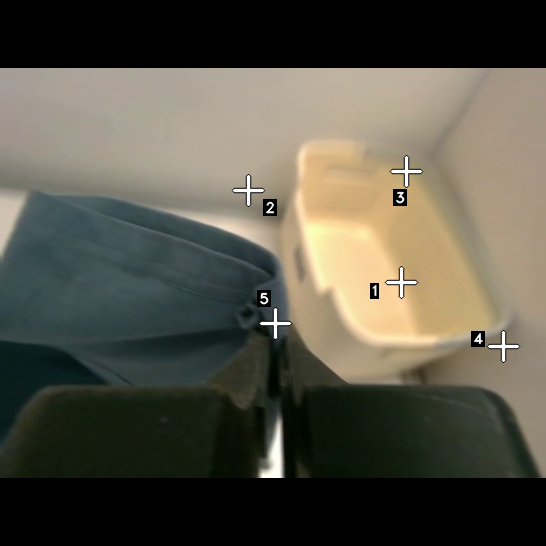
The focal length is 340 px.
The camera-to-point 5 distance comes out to 0.13 metres.
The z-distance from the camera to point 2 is 0.71 metres.
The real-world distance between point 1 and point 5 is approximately 0.63 metres.
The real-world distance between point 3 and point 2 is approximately 0.32 metres.
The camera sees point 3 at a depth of 0.65 metres.
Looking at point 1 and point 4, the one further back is point 1.
